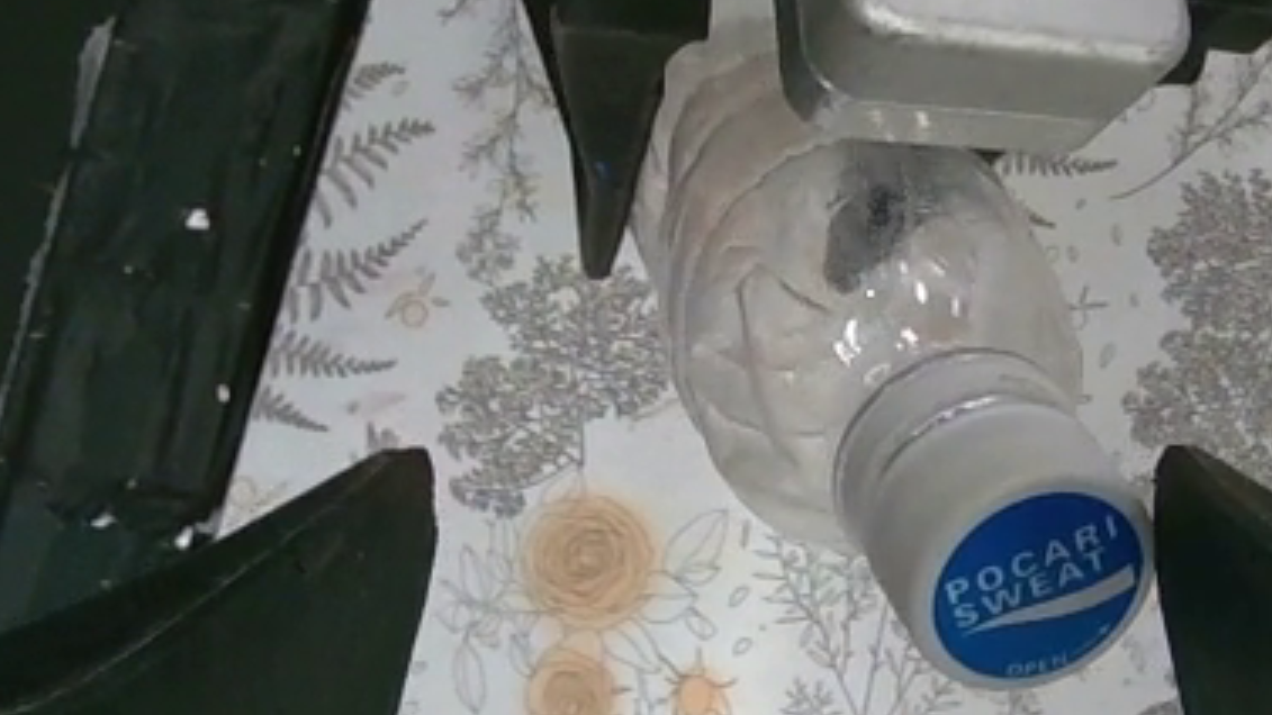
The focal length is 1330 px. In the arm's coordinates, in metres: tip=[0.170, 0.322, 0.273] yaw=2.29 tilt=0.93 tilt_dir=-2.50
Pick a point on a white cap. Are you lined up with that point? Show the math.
White cap: at (997, 524)
Where the gripper would land if lowered straight down: (765, 463)
Error right in the image ≈ 0.021 m
Error up in the image ≈ -0.004 m
Image right, in the arm's axes = (cos(yaw), sin(yaw)) = (cos(2.29), sin(2.29)) = (-0.659, 0.752)
Image up, in the arm's axes = (-sin(yaw), cos(yaw)) = (-0.752, -0.659)
Move = error right · image right + error up · image up = 0.021 · (-0.659, 0.752) + (-0.004) · (-0.752, -0.659) = (-0.011, 0.018) m
Target = tip + move = (0.170, 0.322) + (-0.011, 0.018) = (0.159, 0.340) m
Distance to move = √((-0.011)² + 0.018²) = 0.021 m
Lined up (within 0.02 m)? 0.021 ≥ 0.02, so no
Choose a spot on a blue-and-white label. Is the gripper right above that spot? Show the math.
Blue-and-white label: at (1044, 581)
Where the gripper would land if lowered straight down: (765, 463)
Error right in the image ≈ 0.027 m
Error up in the image ≈ -0.010 m
Image right, in the arm's axes = (cos(yaw), sin(yaw)) = (cos(2.29), sin(2.29)) = (-0.659, 0.752)
Image up, in the arm's axes = (-sin(yaw), cos(yaw)) = (-0.752, -0.659)
Move = error right · image right + error up · image up = 0.027 · (-0.659, 0.752) + (-0.010) · (-0.752, -0.659) = (-0.010, 0.027) m
Target = tip + move = (0.170, 0.322) + (-0.010, 0.027) = (0.160, 0.349) m
Distance to move = √((-0.010)² + 0.027²) = 0.029 m
Lined up (within 0.02 m)? 0.029 ≥ 0.02, so no
